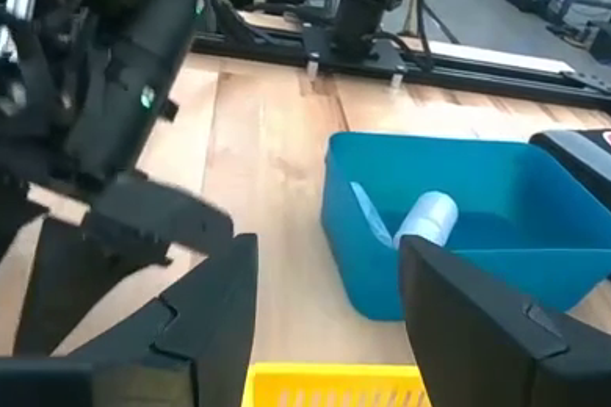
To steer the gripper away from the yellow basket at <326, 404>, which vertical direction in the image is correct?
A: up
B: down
A

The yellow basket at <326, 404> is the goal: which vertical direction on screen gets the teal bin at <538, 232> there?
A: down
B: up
A

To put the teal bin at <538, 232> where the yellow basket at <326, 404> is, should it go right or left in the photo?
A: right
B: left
B

